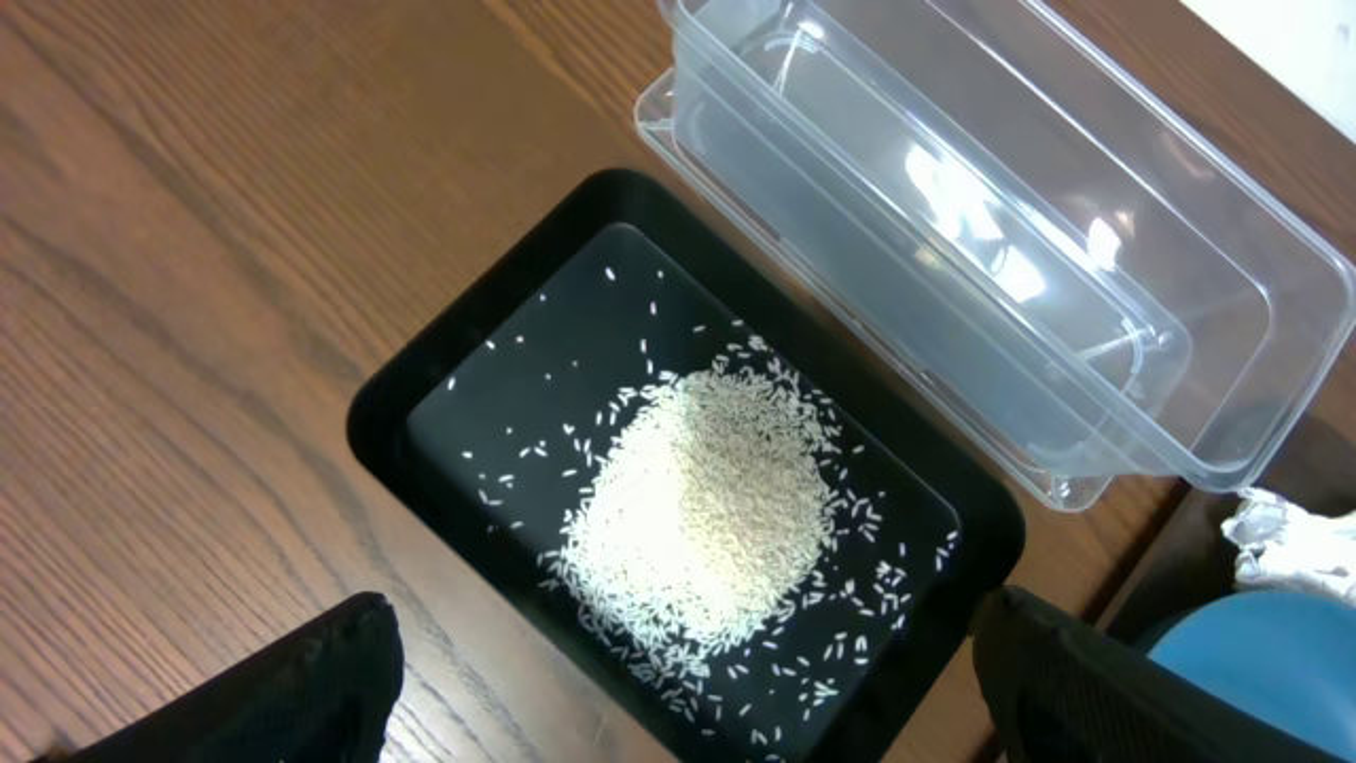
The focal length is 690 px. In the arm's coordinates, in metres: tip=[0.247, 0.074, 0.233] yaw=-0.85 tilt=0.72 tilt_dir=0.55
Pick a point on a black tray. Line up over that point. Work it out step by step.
Black tray: at (623, 229)
Spot straight below the gripper: (605, 577)
Gap right in the image ≈ 0.003 m
Gap up in the image ≈ 0.179 m
Image right, in the arm's axes = (cos(yaw), sin(yaw)) = (cos(-0.85), sin(-0.85)) = (0.660, -0.751)
Image up, in the arm's axes = (-sin(yaw), cos(yaw)) = (0.751, 0.660)
Move = gap right · image right + gap up · image up = 0.003 · (0.660, -0.751) + 0.179 · (0.751, 0.660) = (0.136, 0.116) m
New position = tip + move = (0.247, 0.074) + (0.136, 0.116) = (0.383, 0.190) m
Length of the move = √(0.136² + 0.116²) = 0.179 m
Lined up before the move (within 0.02 m)? 0.179 ≥ 0.02, so no
